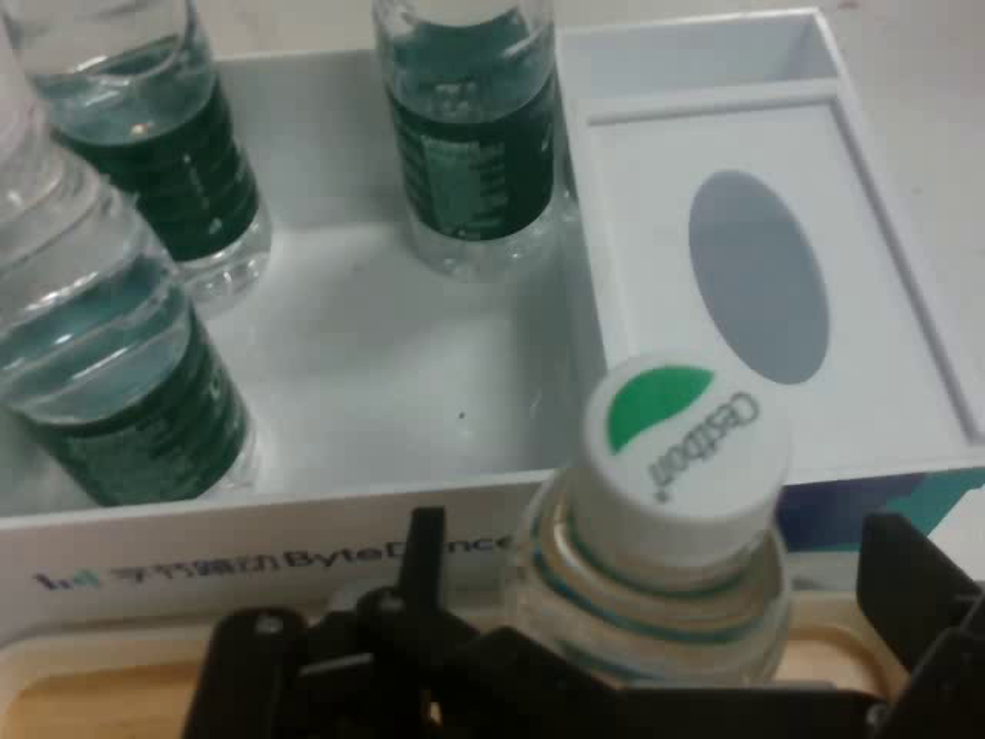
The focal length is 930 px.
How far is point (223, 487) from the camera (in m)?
0.322
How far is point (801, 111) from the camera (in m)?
0.341
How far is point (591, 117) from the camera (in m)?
0.343
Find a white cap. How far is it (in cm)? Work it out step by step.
Location: (685, 439)
Edge pixels: (663, 565), (701, 364)
Span in the image = √((701 - 663)² + (565 - 364)²) = 205 px
Physical span ≈ 3.3 cm
Depth = focal length × physical span / span in the image = 930 × 3.3 / 205 = 15.0 cm
